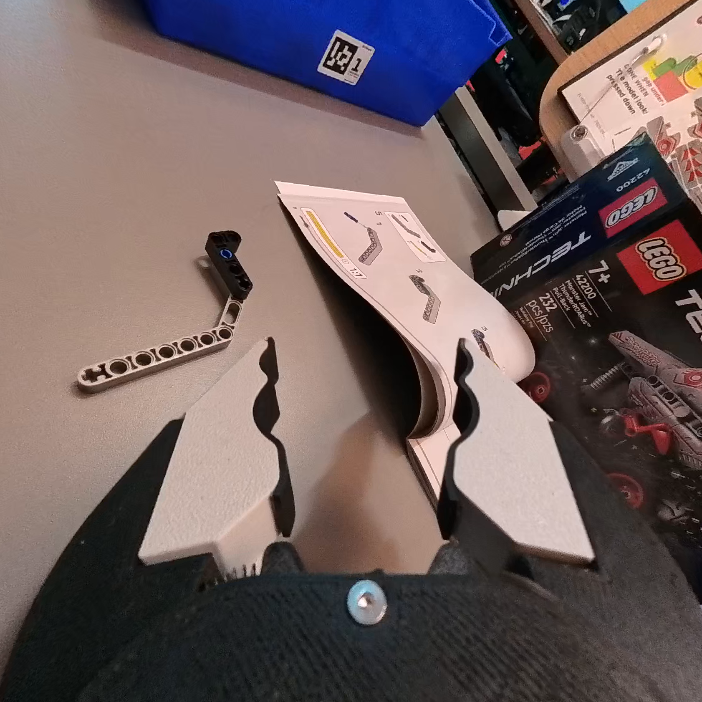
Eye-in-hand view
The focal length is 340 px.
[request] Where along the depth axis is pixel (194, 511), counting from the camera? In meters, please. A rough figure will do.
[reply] about 0.07m
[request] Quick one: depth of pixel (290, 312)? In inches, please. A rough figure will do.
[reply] about 7in
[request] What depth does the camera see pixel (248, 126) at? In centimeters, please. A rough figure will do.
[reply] about 23cm
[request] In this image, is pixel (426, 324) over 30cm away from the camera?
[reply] no
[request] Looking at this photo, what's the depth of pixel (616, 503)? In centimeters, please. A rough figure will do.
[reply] about 6cm
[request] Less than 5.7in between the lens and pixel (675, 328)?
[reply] no
